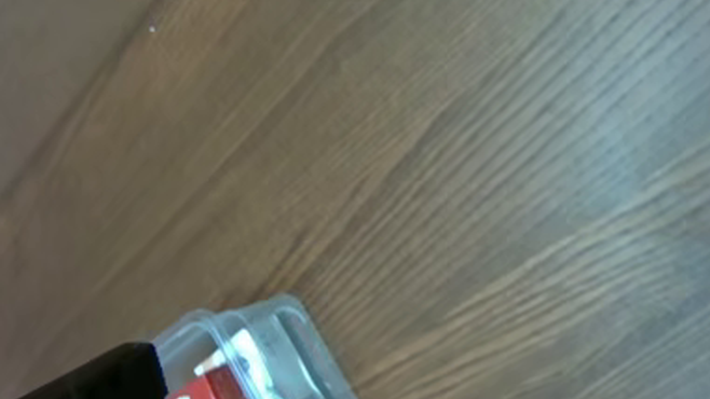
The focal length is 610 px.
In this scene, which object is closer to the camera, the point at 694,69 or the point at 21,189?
the point at 694,69

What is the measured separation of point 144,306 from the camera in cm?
62.5

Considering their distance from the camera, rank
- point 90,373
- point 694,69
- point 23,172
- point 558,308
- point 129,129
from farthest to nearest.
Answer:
point 23,172 → point 129,129 → point 558,308 → point 694,69 → point 90,373

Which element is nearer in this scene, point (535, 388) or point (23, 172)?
point (535, 388)

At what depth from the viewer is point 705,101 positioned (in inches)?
12.92

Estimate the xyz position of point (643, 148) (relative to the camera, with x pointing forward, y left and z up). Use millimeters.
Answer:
(351, -179, 31)

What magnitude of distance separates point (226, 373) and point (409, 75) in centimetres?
25.3

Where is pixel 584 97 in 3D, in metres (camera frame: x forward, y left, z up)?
(0.367, -0.147, 0.065)

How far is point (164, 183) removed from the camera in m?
0.587

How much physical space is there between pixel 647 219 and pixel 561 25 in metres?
0.135

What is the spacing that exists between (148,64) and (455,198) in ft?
1.070

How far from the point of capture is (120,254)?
63.5cm

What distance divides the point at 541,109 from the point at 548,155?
0.031 m

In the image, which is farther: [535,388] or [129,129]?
[129,129]

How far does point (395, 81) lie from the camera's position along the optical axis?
1.446 feet

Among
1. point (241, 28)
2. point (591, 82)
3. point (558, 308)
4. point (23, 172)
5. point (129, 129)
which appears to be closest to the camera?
point (591, 82)

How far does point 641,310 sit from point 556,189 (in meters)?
0.093

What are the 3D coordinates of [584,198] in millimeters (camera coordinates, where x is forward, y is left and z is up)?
(376, -149, 0)

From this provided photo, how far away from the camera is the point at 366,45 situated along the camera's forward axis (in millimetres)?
450

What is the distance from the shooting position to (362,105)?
45.9 cm

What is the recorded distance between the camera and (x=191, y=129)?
0.560m

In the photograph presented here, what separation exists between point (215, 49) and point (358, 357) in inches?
11.18

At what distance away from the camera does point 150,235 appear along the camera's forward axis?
0.608 meters
